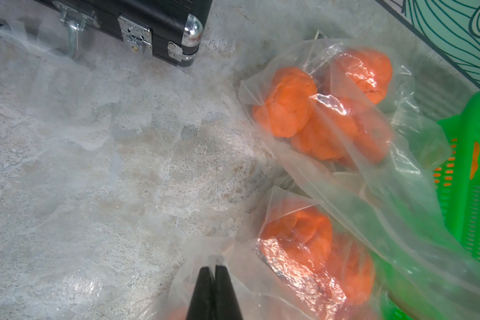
[INFO] the black latched case at (157, 19) left-right offset from the fingertips: left 4 centimeters
[INFO] Hand cam up/down from the tool axis for the black latched case at (157, 19): up
[INFO] the black latched case at (157, 19) offset from the jaw tips along pointing direction: 12 centimeters
